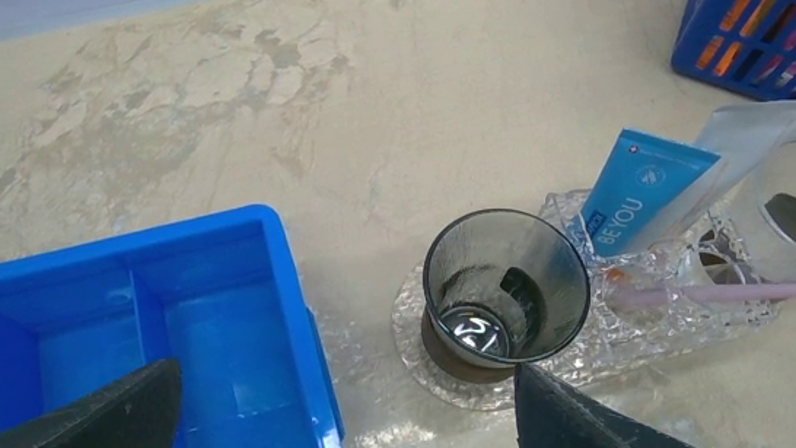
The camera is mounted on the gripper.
Estimate the straight-line distance from the gripper tips to the blue bin located at 6,342. A rough figure will do. Reply in plain English.
=> 0.28 m away.
